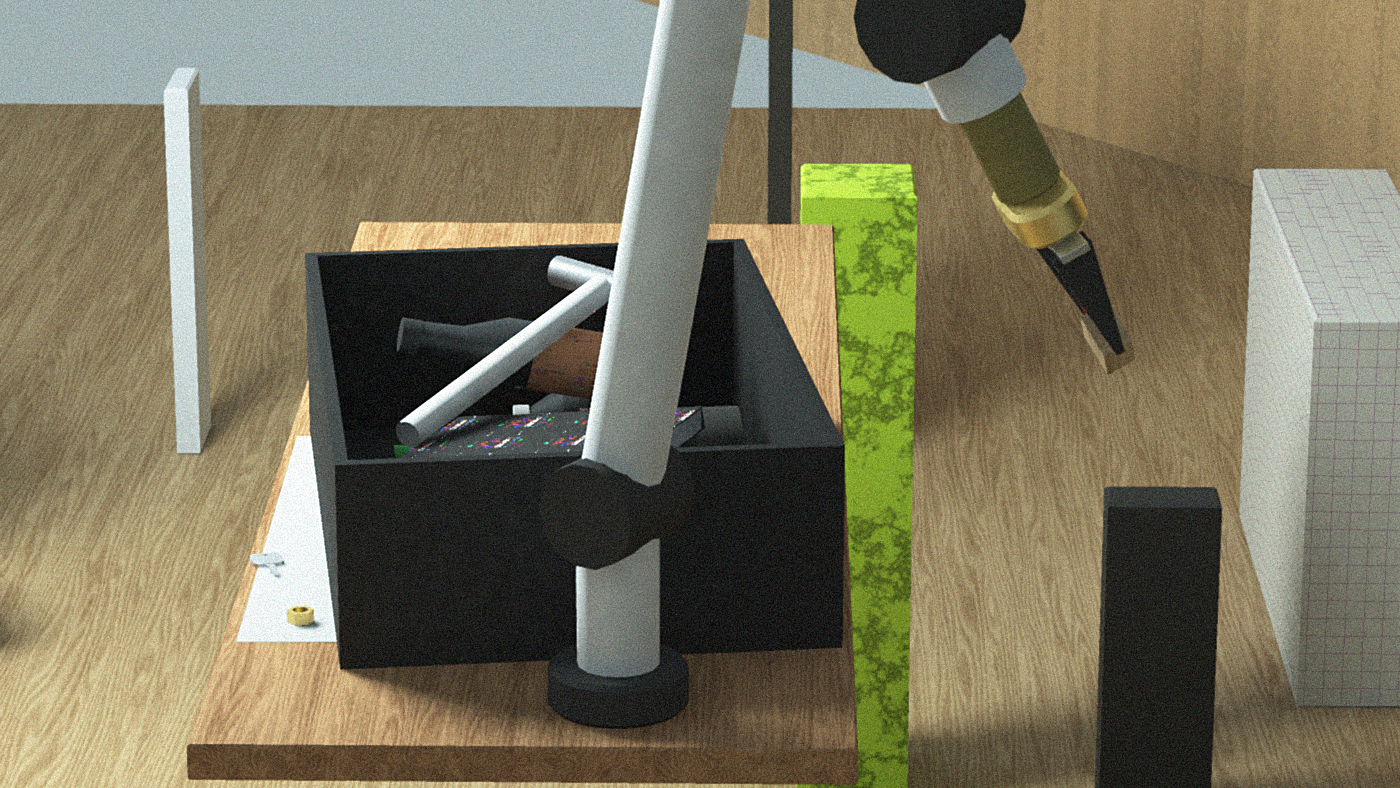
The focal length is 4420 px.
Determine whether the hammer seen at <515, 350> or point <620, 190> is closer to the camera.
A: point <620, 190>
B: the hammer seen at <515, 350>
B

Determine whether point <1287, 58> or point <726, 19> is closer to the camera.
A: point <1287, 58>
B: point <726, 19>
B

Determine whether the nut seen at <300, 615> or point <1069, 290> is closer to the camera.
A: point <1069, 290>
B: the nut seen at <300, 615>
A

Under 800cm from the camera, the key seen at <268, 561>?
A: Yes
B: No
A

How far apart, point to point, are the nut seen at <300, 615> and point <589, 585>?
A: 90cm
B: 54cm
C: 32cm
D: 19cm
C

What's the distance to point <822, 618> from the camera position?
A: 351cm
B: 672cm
A

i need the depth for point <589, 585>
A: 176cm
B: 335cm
B

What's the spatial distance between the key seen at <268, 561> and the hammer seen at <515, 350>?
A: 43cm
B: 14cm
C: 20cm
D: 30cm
D

